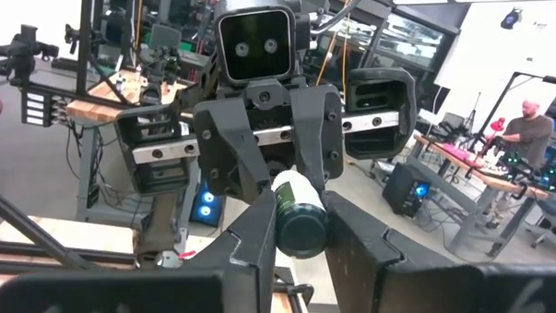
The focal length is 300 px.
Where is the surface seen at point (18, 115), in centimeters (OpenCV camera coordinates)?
(-250.4, -39.2, 285.4)

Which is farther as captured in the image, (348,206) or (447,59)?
(447,59)

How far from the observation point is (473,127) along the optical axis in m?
3.722

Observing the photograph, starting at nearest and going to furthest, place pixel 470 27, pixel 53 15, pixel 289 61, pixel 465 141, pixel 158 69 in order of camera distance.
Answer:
pixel 289 61, pixel 158 69, pixel 53 15, pixel 465 141, pixel 470 27

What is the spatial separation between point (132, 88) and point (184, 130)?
198.3 cm

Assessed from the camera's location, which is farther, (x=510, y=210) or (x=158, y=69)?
(x=510, y=210)

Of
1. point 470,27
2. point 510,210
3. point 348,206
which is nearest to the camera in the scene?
point 348,206

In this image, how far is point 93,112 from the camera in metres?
1.479

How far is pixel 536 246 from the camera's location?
12.494ft

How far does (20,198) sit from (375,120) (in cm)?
242.7

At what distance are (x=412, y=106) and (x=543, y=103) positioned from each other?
4.347 meters

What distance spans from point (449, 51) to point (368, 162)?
2.358 meters

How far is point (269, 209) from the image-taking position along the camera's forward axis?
9.1 centimetres

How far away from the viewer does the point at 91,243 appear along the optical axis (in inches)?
29.58

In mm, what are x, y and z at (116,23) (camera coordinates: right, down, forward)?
(-1462, -1203, 2685)

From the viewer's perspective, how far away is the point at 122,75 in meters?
2.068

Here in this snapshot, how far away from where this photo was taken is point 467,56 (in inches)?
188.65

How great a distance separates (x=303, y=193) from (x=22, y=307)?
74mm

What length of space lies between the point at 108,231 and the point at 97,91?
1167 millimetres

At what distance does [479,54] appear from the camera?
4.669 metres

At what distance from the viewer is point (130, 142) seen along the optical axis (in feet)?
0.611

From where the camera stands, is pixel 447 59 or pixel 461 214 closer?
pixel 461 214

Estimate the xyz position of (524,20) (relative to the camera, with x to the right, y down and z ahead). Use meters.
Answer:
(3.586, -1.973, 4.351)
